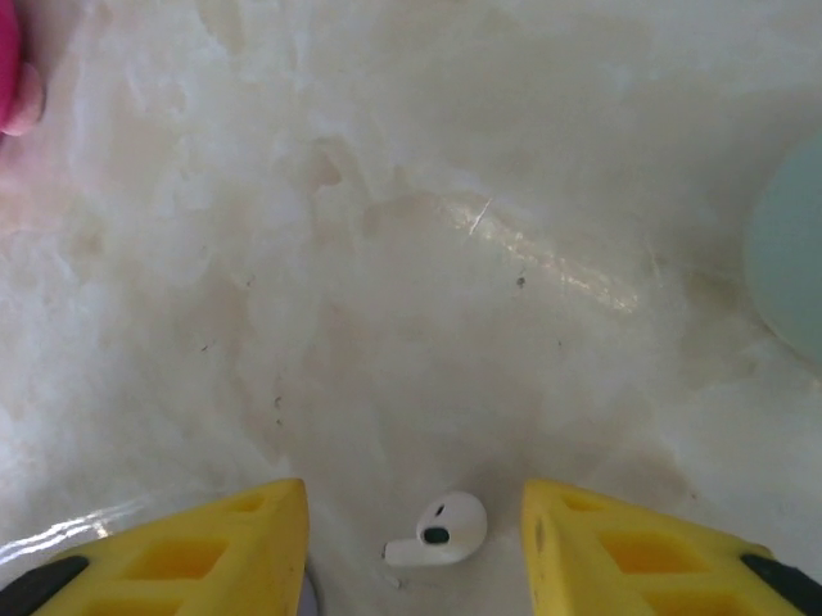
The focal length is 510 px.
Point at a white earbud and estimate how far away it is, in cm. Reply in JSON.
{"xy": [452, 529], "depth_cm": 11.3}
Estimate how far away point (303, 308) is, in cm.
14.2
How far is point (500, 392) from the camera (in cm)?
11.5
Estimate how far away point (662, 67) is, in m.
0.097
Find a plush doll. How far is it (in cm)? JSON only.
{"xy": [21, 84], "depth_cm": 20.3}
